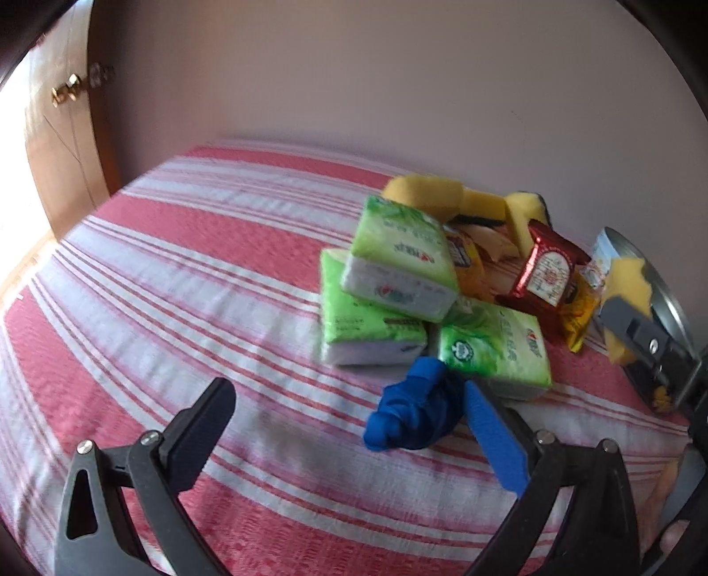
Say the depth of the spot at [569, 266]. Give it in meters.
About 0.162 m from the camera.

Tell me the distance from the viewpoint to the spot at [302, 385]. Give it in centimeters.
The camera is 14.0 cm from the spot at [302, 385].

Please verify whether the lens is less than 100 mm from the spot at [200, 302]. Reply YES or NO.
NO

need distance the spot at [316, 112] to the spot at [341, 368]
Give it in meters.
It's about 0.456 m.

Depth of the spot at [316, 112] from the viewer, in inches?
Roughly 15.8 in from the viewpoint.

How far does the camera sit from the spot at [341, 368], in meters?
Close to 0.150 m.

